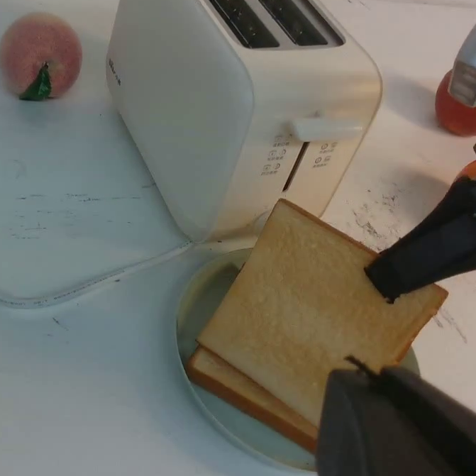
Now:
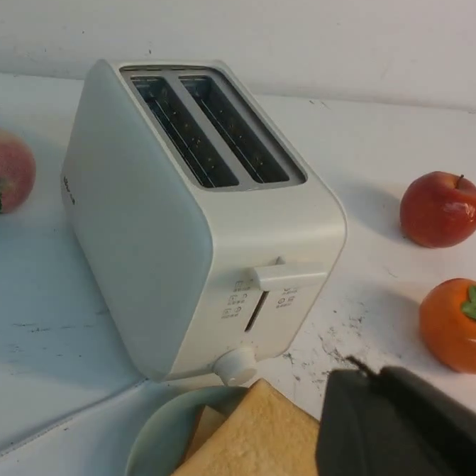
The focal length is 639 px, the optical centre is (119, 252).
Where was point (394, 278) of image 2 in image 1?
[427, 163]
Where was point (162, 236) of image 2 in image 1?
[206, 97]
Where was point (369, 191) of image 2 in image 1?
[405, 84]
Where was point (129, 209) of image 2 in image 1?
[174, 79]
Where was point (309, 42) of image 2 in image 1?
out of view
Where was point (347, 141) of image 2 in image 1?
[384, 38]
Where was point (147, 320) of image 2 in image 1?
[192, 182]
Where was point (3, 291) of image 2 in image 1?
[56, 166]
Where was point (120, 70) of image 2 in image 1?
out of view
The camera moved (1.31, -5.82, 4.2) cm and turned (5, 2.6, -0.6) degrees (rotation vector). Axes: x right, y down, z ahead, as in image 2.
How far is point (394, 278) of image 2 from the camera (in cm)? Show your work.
In image 1: (427, 163)
Lens distortion: small
With the camera's turn undone = (427, 163) rotated by (-5, -2.6, 0.6) degrees = (390, 224)
Disparity in y = 224 - 278 = -54 px
Pixels from centre = 224 - 252 = -28 px
Depth = (focal length * move down - pixels from centre * move ahead) / disparity = (639 * (-5.82) - (-28) * 4.2) / (-54) = (-3718.98 - (-117.6)) / (-54) = -3601.38 / (-54) = 66.7 cm
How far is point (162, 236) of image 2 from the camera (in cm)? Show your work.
In image 1: (206, 97)
Lens distortion: small
With the camera's turn undone = (206, 97) rotated by (-5, -2.6, 0.6) degrees = (177, 156)
Disparity in y = 156 - 236 = -80 px
Pixels from centre = 156 - 252 = -96 px
Depth = (focal length * move down - pixels from centre * move ahead) / disparity = (639 * (-5.82) - (-96) * 4.2) / (-80) = (-3718.98 - (-403.2)) / (-80) = -3315.78 / (-80) = 41.4 cm
